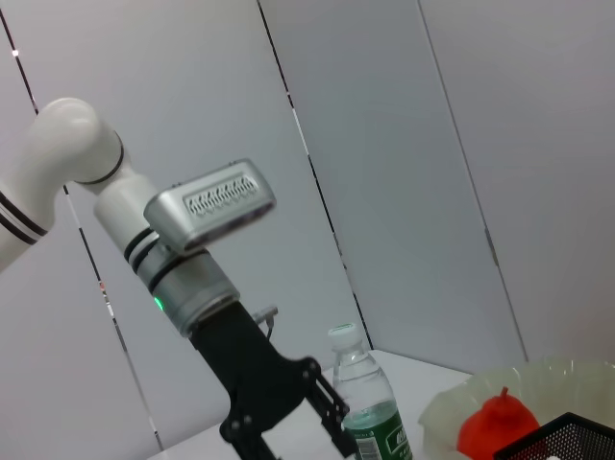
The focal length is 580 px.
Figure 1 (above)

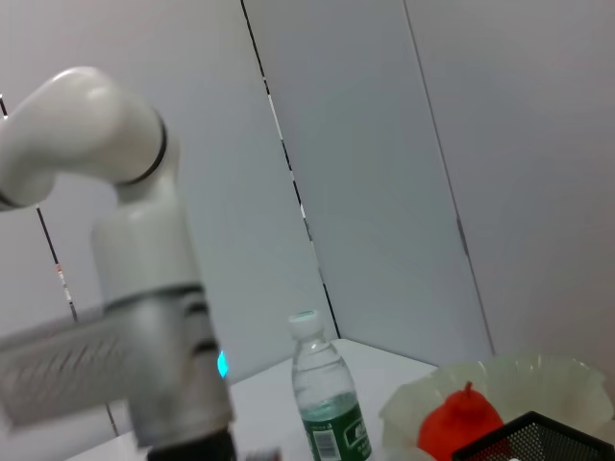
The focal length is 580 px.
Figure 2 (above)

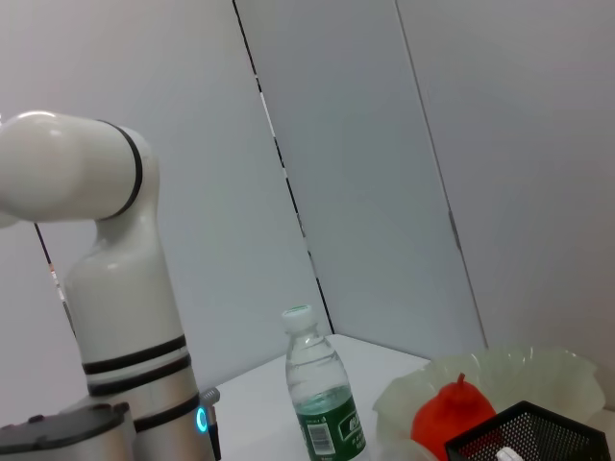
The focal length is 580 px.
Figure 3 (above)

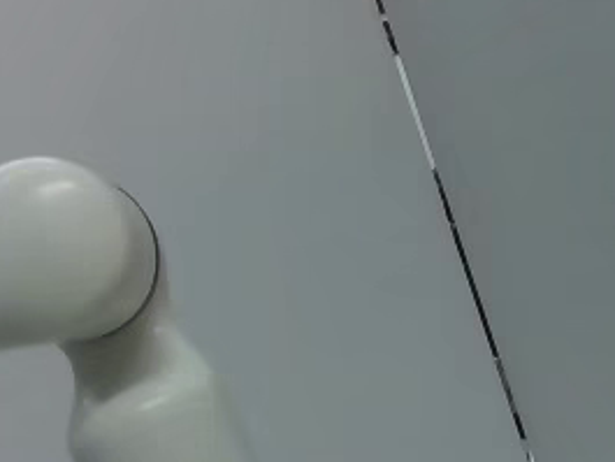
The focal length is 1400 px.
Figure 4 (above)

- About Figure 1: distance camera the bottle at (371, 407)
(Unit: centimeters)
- 58.8 cm
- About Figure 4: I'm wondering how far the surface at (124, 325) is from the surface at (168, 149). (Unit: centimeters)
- 53.1 cm
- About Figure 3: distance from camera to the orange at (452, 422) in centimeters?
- 53.3 cm
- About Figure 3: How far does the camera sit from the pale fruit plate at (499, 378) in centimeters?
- 64.1 cm
